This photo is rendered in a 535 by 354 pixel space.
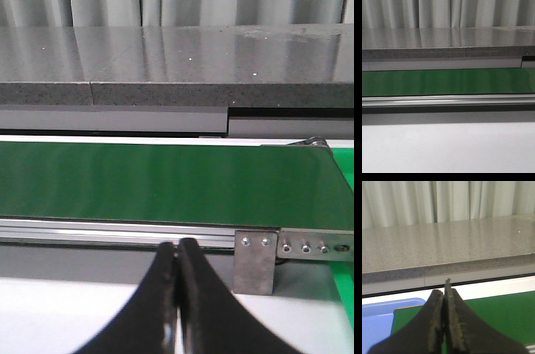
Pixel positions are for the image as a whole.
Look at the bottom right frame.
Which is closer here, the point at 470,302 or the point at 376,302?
the point at 470,302

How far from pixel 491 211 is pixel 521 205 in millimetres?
215

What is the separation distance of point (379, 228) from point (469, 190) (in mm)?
625

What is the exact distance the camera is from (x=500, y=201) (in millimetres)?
1201

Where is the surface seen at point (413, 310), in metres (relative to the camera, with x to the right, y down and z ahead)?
(-0.086, 0.103, 0.433)

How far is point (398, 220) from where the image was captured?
1.154 meters

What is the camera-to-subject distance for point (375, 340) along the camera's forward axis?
1.456 feet

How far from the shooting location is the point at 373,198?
106.2 centimetres

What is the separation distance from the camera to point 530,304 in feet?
1.396

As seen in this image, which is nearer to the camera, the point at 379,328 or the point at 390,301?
the point at 379,328

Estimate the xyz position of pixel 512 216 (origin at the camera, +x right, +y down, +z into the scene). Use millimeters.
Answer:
(406, -324, 1133)

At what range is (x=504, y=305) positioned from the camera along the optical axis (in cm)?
43.0

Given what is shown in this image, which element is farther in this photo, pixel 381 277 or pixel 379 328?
pixel 381 277

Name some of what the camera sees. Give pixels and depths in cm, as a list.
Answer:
- green conveyor belt [501, 318]: 39.6 cm

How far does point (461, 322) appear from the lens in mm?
77

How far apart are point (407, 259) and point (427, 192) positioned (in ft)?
1.969

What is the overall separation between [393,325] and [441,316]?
334 millimetres

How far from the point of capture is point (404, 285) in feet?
2.041
